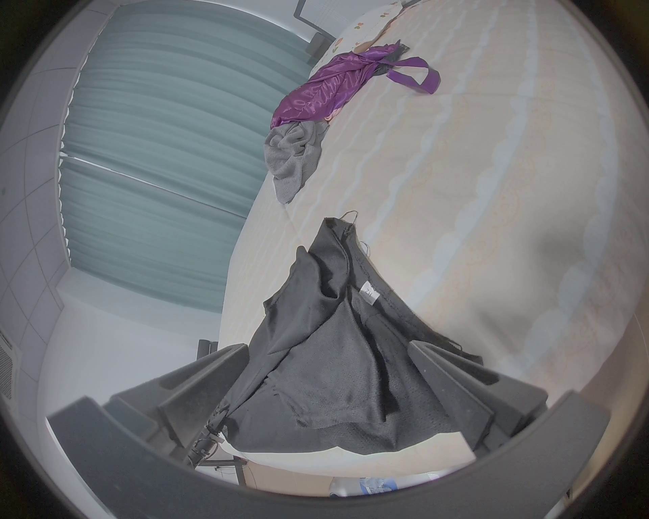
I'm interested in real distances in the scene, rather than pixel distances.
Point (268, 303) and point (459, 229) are 10 inches apart.
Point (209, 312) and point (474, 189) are 116 inches apart.
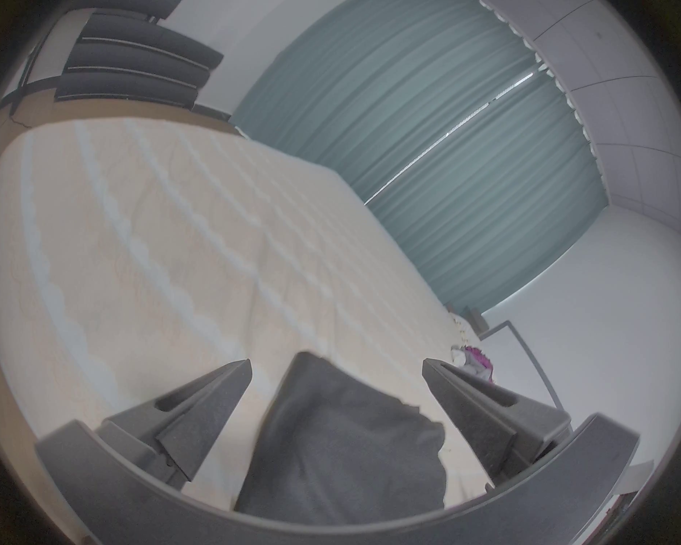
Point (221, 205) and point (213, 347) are 7 inches apart.
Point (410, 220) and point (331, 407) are 65 inches apart.
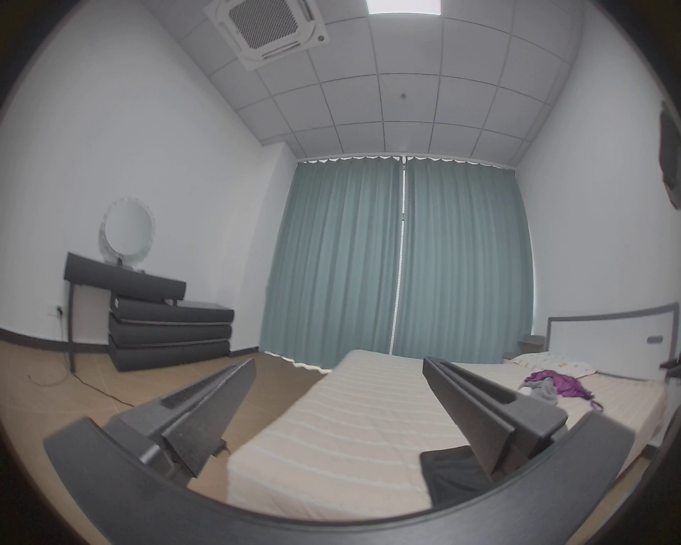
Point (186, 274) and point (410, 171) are 116 inches apart.
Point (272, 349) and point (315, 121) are 115 inches apart.
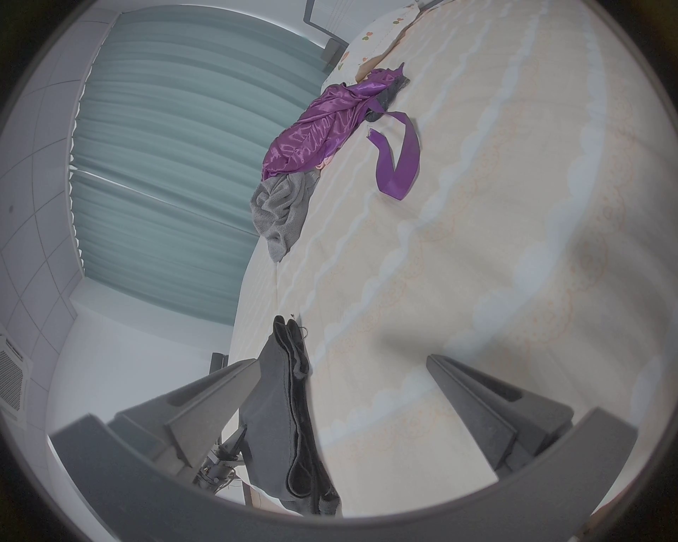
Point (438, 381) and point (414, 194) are 5 inches apart.
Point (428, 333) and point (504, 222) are 3 inches apart.
